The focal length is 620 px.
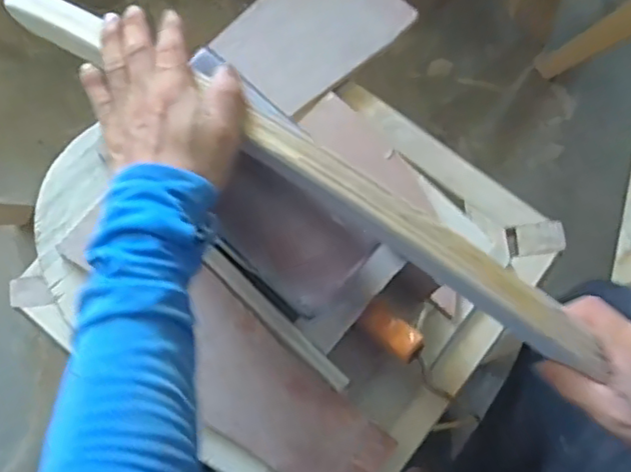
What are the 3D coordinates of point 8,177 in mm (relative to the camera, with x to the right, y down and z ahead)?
(-570, -109, 1130)

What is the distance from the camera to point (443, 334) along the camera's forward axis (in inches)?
25.20

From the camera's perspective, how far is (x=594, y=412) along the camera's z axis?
0.408 m

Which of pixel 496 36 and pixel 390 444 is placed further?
pixel 496 36

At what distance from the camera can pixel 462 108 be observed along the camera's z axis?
1.117 m

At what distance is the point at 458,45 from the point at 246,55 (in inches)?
24.98

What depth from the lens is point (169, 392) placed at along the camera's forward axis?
0.341 metres

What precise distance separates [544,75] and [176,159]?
0.935 meters

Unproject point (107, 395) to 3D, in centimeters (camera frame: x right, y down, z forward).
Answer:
(-10.8, 8.3, 31.7)

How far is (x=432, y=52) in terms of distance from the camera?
1.184 meters

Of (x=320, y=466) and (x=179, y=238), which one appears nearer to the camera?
(x=179, y=238)

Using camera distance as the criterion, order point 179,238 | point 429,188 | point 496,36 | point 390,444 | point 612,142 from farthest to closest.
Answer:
point 496,36
point 612,142
point 429,188
point 390,444
point 179,238

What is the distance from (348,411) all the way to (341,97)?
0.348 m

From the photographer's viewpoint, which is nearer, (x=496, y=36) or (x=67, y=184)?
(x=67, y=184)

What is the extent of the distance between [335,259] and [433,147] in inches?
11.78

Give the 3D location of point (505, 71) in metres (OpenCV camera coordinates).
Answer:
(0.375, -0.325, 1.228)

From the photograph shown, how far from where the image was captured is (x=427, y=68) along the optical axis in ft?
3.849

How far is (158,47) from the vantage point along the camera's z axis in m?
0.449

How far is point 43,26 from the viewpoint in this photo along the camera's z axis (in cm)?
51.9

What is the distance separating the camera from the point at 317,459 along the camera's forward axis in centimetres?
60.6

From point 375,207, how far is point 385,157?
0.929 feet

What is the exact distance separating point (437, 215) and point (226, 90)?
1.052 ft

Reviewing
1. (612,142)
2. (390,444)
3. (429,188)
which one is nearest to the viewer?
(390,444)
